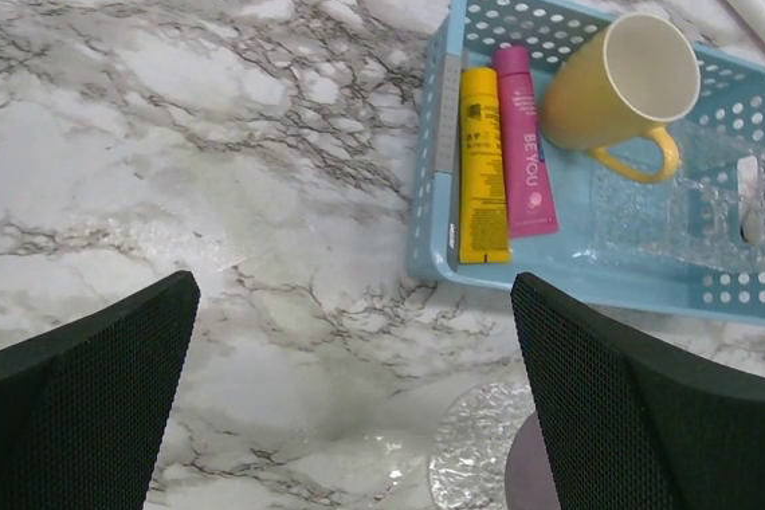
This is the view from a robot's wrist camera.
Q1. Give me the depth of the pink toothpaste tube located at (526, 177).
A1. The depth is 41 cm.

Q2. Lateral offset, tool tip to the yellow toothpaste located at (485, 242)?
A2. My estimate is 9 cm to the right.

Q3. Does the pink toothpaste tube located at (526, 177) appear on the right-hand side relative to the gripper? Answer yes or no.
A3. yes

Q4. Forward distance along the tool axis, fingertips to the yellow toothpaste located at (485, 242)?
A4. 16 cm or so.

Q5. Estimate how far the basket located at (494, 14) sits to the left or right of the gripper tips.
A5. It's 9 cm to the right.

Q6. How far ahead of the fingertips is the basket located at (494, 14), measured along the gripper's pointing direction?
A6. I'd say 28 cm.

